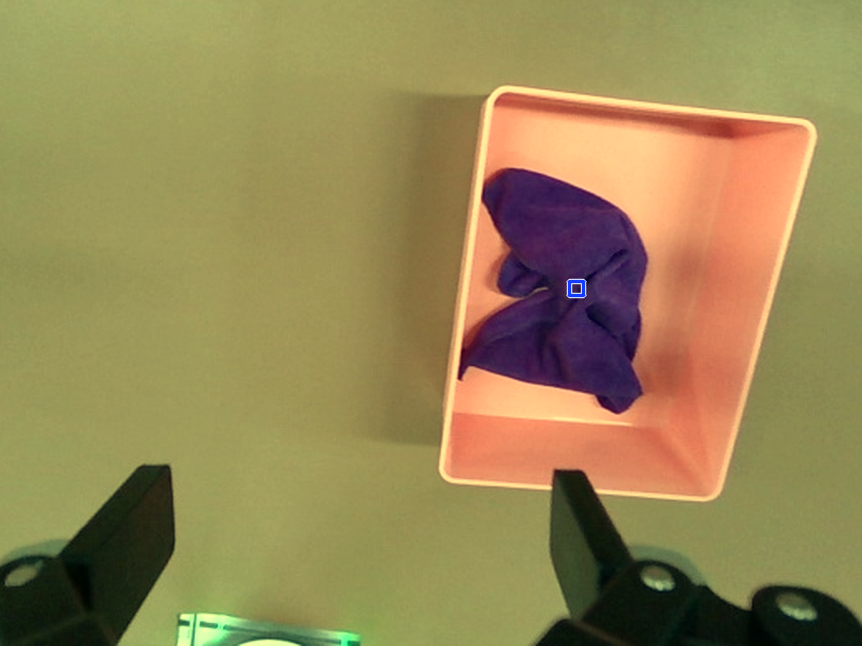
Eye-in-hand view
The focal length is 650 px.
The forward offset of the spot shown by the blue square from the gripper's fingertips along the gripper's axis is 37.8 cm.
